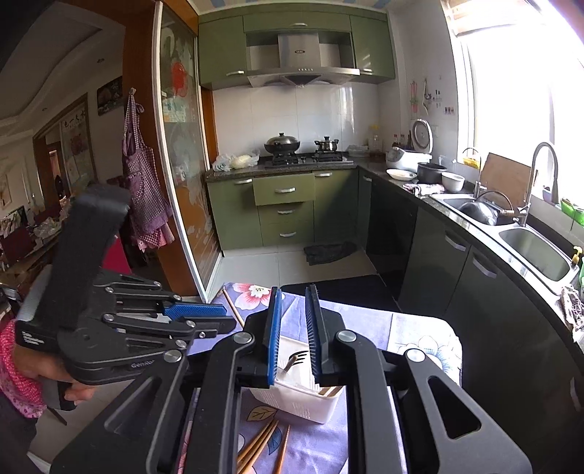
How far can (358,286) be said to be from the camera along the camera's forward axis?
1602 mm

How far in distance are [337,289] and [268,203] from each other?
0.83m

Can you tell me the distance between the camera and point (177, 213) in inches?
47.70

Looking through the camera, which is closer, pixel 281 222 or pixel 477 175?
pixel 477 175

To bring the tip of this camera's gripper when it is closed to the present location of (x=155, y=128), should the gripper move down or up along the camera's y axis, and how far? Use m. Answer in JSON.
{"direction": "up", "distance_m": 0.666}

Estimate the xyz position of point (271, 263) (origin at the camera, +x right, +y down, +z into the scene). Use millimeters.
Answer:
(-170, 200, 1981)

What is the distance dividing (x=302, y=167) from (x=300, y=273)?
85.2 centimetres

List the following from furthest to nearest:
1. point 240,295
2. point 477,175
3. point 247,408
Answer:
point 477,175 > point 240,295 > point 247,408

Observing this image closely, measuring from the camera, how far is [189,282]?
1511mm

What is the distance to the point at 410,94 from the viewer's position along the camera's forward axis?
1.46 m

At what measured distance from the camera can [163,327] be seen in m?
0.12

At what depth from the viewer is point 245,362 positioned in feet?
0.23

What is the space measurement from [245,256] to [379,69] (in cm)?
217.2

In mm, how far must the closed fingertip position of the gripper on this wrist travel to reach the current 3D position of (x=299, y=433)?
299

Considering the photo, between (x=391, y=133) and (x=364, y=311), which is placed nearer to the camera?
(x=364, y=311)

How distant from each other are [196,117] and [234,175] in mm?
616

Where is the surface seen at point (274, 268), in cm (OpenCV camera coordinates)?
(-13.6, 23.9, 190.2)

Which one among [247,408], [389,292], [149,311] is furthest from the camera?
[389,292]

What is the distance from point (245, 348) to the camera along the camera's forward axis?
0.241ft

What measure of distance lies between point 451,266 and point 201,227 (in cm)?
162.2

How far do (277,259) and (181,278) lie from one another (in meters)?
0.86

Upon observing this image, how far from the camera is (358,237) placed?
2002mm

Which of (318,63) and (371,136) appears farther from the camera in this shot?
(371,136)

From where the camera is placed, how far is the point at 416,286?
105.8cm

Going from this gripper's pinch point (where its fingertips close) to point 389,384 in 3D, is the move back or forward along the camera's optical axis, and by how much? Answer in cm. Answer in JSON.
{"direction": "back", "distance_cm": 6.5}

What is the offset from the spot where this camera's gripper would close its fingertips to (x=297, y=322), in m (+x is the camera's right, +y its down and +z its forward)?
(0.015, 0.148, 0.351)

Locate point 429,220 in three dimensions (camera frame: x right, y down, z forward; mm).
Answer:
(636, -93, 883)
